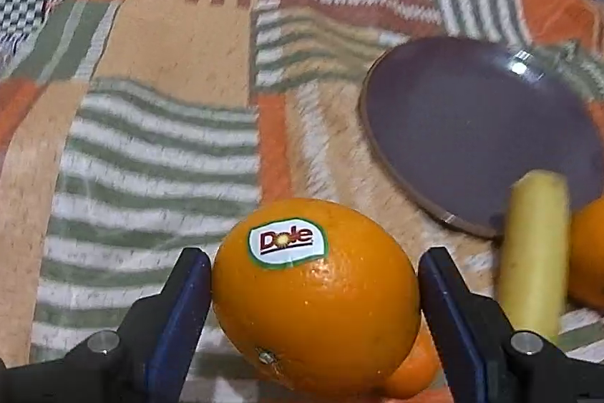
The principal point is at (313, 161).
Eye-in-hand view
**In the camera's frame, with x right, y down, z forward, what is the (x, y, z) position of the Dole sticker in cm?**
-0.7, 2.3, 10.1

